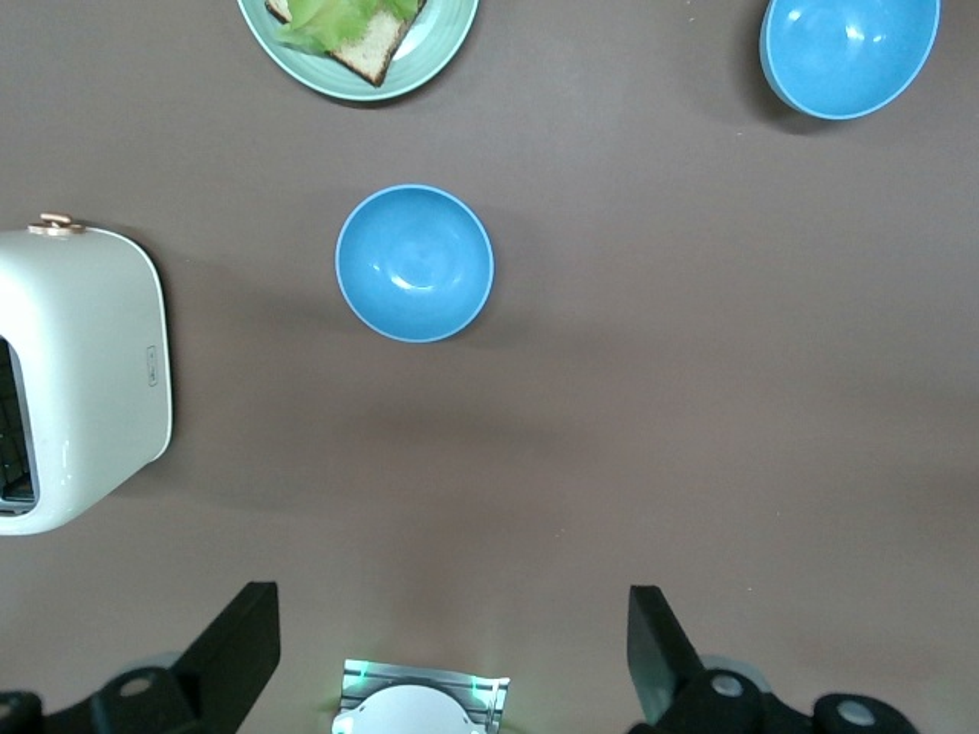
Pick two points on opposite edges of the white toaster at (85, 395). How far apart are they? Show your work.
True size ≈ 24.3 cm
Edge pixels: (85, 227), (85, 509)
Apparent size = 509 - 227 = 282 px
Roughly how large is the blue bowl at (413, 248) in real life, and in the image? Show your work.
True size ≈ 13.6 cm
Edge pixels: (335, 263), (493, 263)
Apparent size = 493 - 335 = 158 px
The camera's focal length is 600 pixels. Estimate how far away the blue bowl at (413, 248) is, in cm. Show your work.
Depth = focal length · true size / apparent size = 600 · 13.6 / 158 = 51.6 cm
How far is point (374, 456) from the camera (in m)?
0.618
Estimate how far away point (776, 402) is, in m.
0.606
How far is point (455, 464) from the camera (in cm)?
62.2
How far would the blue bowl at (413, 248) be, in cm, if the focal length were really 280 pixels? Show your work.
Depth = focal length · true size / apparent size = 280 · 13.6 / 158 = 24.1 cm
